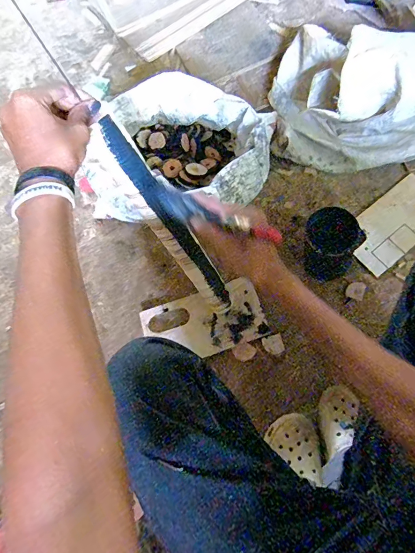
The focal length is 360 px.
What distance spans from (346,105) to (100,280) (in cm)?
66.2

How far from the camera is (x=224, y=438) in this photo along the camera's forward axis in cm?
43.5

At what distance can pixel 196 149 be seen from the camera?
0.81 metres

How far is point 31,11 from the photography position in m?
1.11

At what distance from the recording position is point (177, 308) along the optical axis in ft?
2.57

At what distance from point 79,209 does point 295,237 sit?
518 millimetres

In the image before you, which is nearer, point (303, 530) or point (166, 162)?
point (303, 530)

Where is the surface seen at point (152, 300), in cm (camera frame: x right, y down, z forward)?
(-11.4, 4.6, 80.9)

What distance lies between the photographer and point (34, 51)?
1.07 m

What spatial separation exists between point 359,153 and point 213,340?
21.24 inches

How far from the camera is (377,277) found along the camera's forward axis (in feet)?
2.54

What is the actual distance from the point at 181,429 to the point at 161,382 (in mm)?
54

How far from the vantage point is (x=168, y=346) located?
46.0 centimetres

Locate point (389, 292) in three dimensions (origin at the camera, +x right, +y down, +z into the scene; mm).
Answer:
(390, 32, 756)

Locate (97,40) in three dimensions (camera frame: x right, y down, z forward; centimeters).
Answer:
(-33.7, -72.7, 105.4)

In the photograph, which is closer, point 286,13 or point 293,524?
point 293,524

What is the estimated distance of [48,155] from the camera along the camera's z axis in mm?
347

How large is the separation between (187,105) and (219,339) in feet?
1.67

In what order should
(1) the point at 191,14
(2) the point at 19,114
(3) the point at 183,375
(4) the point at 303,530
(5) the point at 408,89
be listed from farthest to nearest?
(1) the point at 191,14
(5) the point at 408,89
(3) the point at 183,375
(4) the point at 303,530
(2) the point at 19,114

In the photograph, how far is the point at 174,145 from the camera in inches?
32.05

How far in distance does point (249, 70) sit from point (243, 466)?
95.4 cm

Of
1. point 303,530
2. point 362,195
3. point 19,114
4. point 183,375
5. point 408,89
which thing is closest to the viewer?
point 19,114

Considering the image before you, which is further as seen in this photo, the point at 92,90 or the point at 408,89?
the point at 92,90
